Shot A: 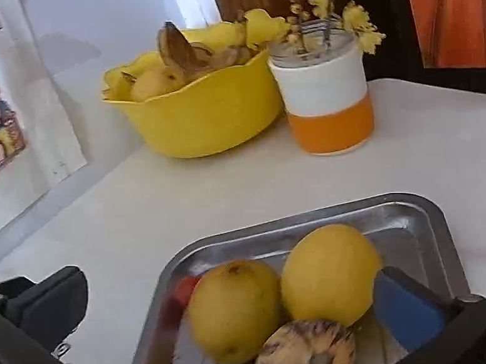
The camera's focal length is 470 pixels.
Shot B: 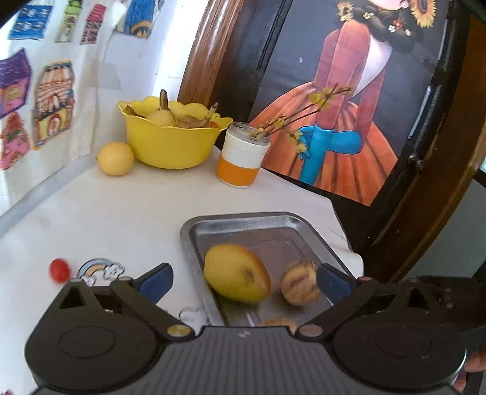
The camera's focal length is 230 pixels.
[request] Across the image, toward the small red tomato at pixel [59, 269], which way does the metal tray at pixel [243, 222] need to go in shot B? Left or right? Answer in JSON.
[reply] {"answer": "left"}
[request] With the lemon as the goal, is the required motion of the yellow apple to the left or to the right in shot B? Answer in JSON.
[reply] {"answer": "left"}
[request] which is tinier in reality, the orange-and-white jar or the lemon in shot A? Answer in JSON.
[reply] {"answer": "lemon"}
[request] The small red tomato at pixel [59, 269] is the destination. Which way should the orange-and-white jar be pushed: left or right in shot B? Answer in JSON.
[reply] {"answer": "left"}
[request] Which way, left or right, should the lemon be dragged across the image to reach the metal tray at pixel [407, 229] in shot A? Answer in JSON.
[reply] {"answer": "right"}
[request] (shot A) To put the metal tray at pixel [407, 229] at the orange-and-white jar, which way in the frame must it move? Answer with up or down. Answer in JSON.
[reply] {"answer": "up"}
